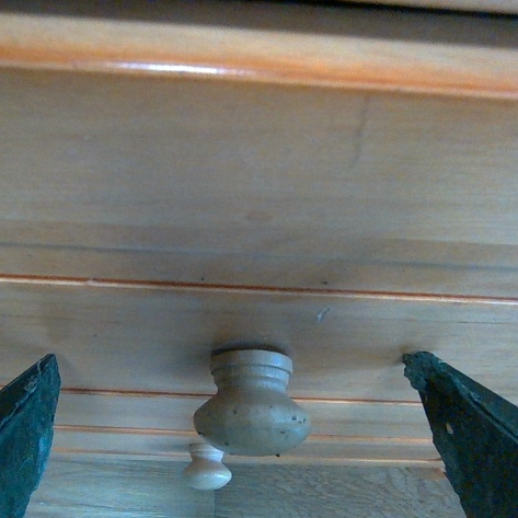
Straight-line range from the fingertips to the round knob seen at (206, 473): 5.5 inches.
